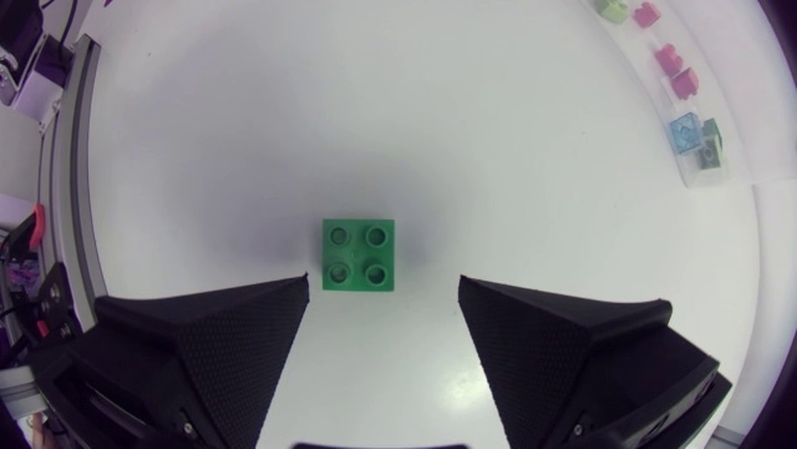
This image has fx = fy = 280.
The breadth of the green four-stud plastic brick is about 3 centimeters.
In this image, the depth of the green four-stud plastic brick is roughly 12 centimeters.
